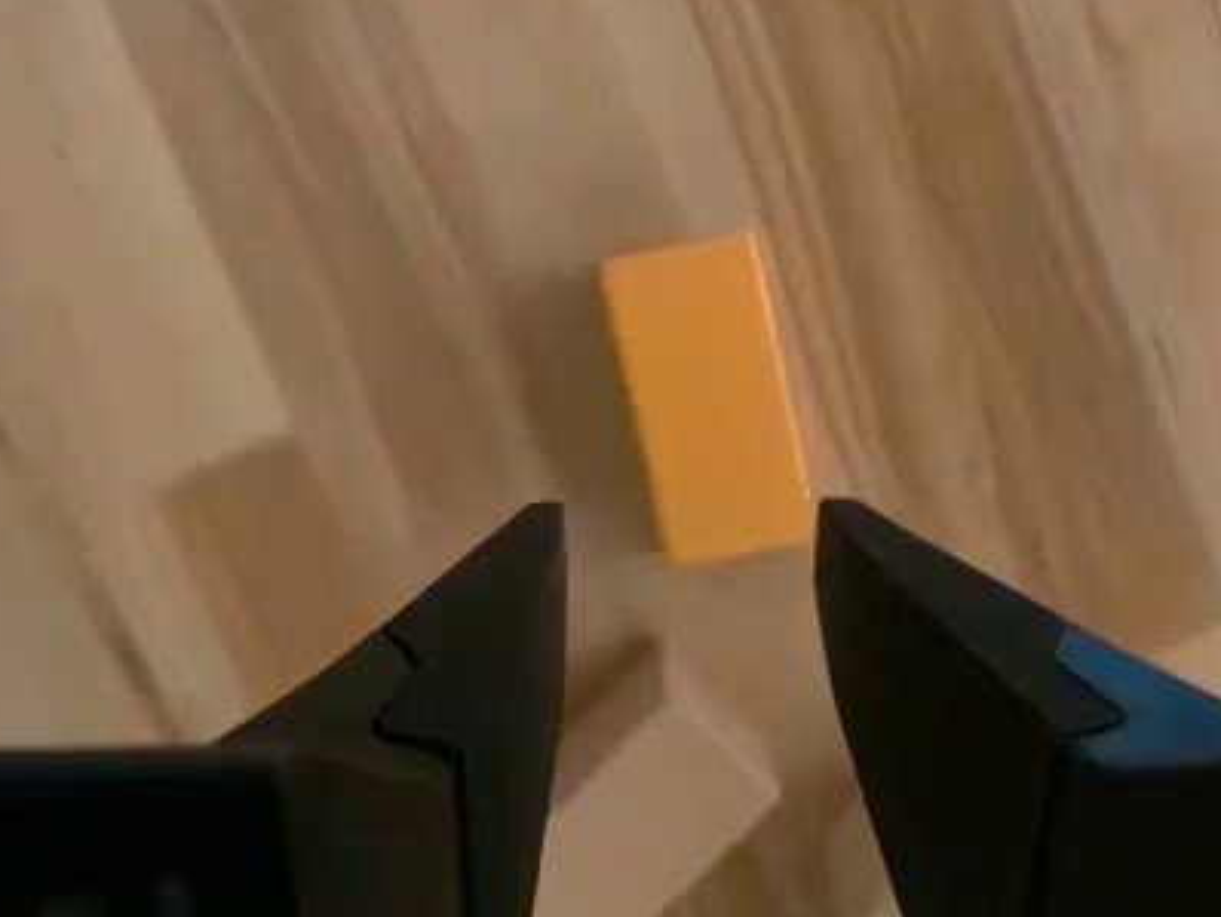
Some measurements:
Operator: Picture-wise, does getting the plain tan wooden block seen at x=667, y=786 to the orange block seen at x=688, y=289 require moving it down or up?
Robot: up
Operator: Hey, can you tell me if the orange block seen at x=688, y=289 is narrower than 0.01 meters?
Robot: nope
